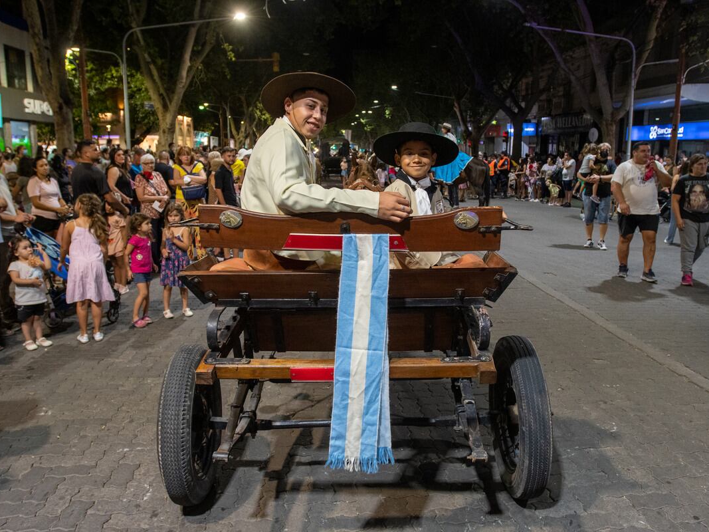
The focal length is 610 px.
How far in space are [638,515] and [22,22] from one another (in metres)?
33.8

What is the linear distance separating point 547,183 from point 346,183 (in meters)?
16.5

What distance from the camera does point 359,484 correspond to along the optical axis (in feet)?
11.8

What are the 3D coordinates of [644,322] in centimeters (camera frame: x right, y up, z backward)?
(333, -64, -698)

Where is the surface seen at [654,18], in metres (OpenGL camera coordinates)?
(10.60, 8.73, -21.45)

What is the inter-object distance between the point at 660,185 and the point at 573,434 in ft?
19.8

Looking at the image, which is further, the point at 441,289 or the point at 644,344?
the point at 644,344

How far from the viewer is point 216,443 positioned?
11.4ft

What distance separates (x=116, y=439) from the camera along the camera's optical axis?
164 inches

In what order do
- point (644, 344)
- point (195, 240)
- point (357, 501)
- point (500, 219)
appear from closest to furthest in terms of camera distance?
point (500, 219), point (357, 501), point (644, 344), point (195, 240)

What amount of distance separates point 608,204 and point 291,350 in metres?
10.3

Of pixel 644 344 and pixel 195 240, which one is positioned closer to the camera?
pixel 644 344

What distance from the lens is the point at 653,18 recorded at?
2150 cm

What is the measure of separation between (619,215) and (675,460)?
6074 millimetres

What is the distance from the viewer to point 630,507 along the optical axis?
130 inches

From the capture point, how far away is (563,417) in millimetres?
4434

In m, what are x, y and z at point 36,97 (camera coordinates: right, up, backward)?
(-15.99, 8.46, -30.87)

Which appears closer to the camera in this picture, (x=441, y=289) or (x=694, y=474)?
(x=441, y=289)

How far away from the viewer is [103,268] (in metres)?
6.54

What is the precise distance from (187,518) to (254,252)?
145cm

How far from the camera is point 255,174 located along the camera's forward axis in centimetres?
320

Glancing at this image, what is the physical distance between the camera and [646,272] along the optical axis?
906 cm

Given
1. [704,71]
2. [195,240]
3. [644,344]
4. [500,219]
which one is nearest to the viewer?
[500,219]
